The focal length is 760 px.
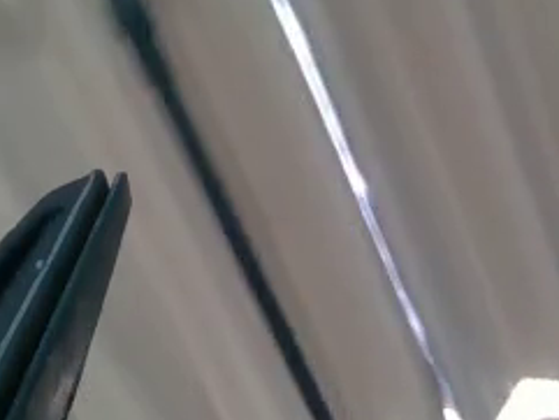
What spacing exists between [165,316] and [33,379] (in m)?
0.908

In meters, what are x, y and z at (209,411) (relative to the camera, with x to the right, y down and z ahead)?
(-0.101, 0.297, 1.114)

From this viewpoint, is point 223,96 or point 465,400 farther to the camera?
point 465,400

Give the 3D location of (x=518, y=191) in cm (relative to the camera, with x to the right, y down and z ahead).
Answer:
(33.1, -2.6, 102.6)

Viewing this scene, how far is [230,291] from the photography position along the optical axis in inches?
40.94

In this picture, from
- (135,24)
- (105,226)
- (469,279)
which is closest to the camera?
(105,226)

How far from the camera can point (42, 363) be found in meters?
0.158

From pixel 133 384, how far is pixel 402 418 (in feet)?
1.324

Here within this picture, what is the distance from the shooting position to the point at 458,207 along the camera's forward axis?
3.376 ft

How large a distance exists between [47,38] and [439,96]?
483mm

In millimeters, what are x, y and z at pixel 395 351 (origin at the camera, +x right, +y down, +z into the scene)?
(172, 210, 1106)

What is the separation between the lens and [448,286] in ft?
3.500

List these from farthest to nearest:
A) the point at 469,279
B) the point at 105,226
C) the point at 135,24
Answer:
1. the point at 469,279
2. the point at 135,24
3. the point at 105,226

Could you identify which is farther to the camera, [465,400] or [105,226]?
[465,400]

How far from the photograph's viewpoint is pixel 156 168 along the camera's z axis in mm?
969

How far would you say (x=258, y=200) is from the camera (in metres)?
0.996

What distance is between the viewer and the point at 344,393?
44.09 inches

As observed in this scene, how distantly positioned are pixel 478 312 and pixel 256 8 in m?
0.533

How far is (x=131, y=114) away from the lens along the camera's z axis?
3.090ft

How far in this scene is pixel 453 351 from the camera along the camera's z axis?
1103 millimetres

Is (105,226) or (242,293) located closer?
(105,226)

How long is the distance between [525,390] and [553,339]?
0.089m

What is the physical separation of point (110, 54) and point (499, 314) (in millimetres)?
648
